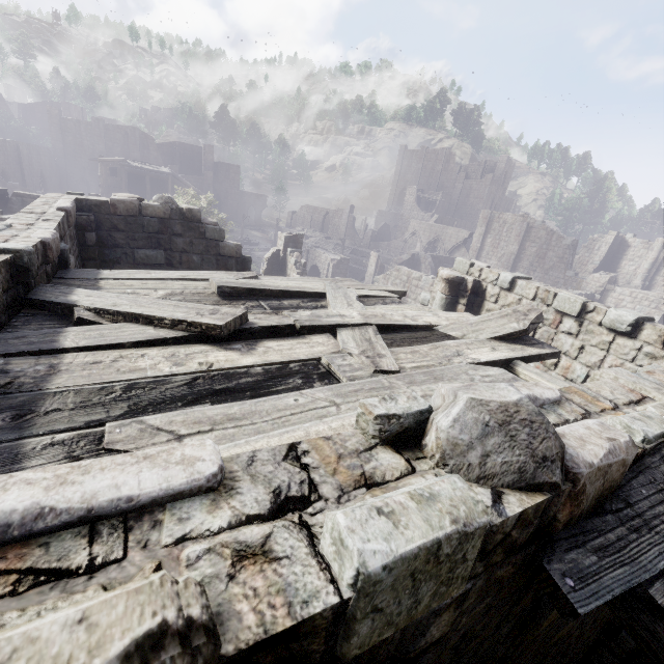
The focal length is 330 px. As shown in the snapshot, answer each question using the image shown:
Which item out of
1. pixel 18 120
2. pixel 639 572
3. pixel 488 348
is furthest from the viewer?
pixel 18 120

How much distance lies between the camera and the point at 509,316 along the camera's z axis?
5199mm

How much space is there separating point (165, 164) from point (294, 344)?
222 ft

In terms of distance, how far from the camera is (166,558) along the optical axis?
0.86 meters

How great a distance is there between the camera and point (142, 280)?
5676 millimetres

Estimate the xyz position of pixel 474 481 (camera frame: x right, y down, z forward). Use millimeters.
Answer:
(576, 605, 1341)

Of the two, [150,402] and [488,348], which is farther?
[488,348]

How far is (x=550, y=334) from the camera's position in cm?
731

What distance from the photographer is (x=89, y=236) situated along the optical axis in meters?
8.01

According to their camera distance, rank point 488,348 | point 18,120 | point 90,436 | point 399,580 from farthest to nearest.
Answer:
point 18,120
point 488,348
point 90,436
point 399,580

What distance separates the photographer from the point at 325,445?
1.40 m

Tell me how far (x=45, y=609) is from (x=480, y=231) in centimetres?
4646

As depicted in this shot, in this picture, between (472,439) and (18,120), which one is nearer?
(472,439)

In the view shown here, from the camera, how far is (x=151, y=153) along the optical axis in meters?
48.9

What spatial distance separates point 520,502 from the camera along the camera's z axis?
1279mm

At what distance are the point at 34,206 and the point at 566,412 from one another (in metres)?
8.77

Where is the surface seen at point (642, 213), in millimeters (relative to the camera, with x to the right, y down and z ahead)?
(72360, -27663, 77312)

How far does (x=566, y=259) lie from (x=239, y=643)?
41.0 meters

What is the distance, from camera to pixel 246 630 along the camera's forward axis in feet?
2.45

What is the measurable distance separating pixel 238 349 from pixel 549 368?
22.8 feet

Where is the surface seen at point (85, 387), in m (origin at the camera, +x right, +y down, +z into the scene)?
(-1.91, 0.43, 2.58)

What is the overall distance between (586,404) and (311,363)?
91.2 inches
